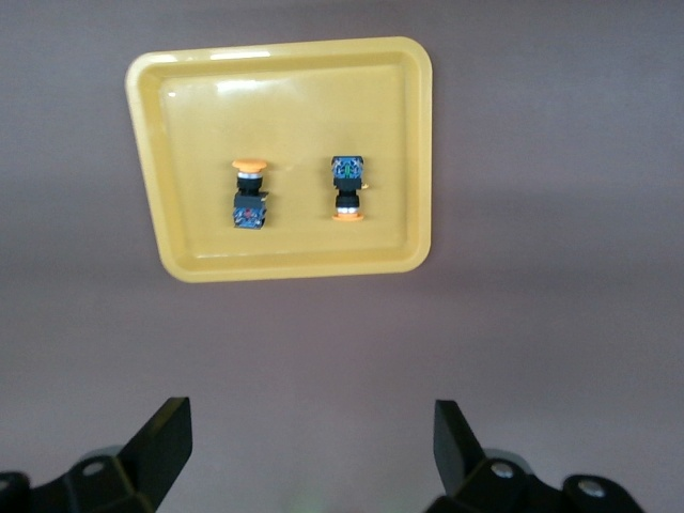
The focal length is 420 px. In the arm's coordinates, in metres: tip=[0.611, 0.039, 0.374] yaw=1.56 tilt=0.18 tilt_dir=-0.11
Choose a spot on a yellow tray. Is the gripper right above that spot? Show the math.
Yellow tray: pixel (293, 106)
Where the gripper would land: (337, 219)
Offset right in the image ≈ -0.050 m
Offset up in the image ≈ 0.136 m
Image right, in the arm's axes = (cos(yaw), sin(yaw)) = (cos(1.56), sin(1.56)) = (0.011, 1.000)
Image up, in the arm's axes = (-sin(yaw), cos(yaw)) = (-1.000, 0.011)
Move = offset right × image right + offset up × image up = -0.050 × (0.011, 1.000) + 0.136 × (-1.000, 0.011) = (-0.137, -0.049) m
Target = tip + move = (0.611, 0.039) + (-0.137, -0.049) = (0.474, -0.010) m
Length of the move = √((-0.137)² + (-0.049)²) = 0.145 m
Lined up (within 0.02 m)? 0.145 ≥ 0.02, so no
